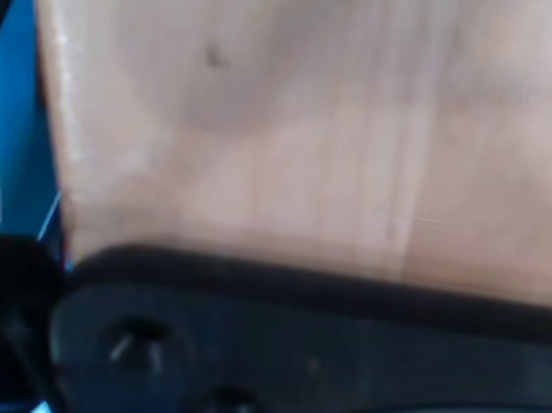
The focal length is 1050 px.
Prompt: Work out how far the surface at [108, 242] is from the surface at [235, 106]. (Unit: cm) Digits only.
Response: 3

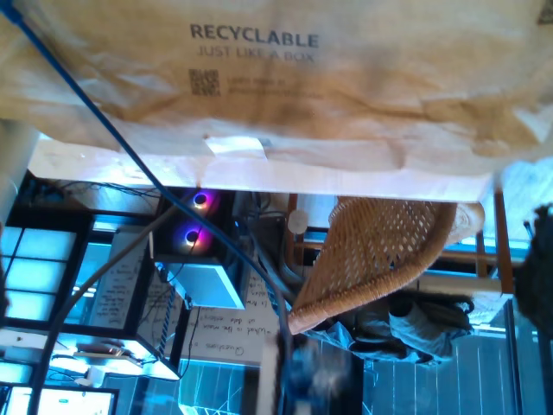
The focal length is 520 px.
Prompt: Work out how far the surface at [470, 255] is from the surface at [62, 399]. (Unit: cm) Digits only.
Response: 161

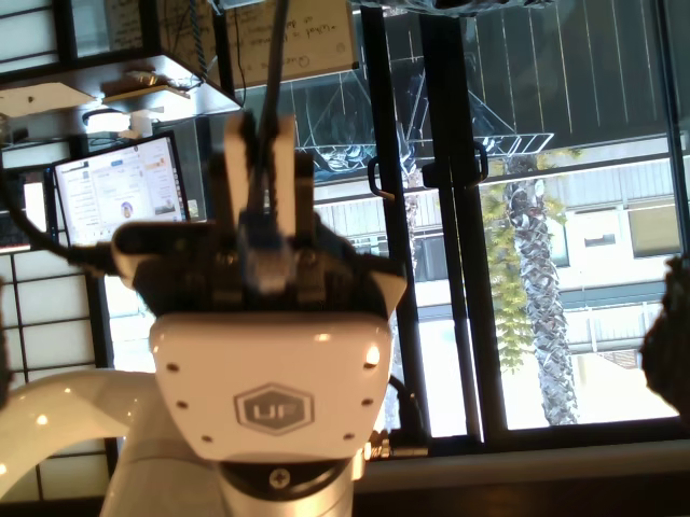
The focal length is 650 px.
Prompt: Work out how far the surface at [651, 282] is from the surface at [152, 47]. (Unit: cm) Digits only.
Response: 225

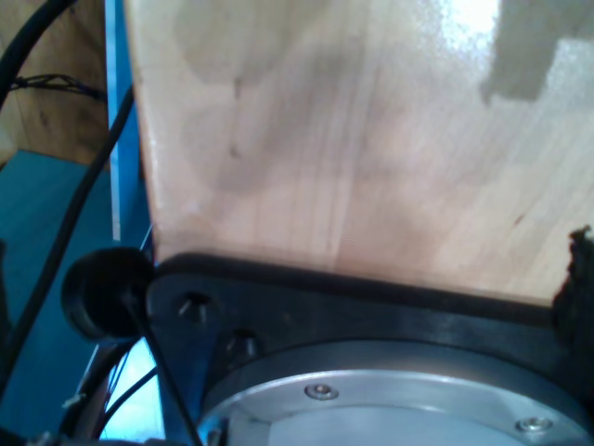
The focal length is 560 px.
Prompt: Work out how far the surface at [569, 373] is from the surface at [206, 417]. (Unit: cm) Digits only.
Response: 9

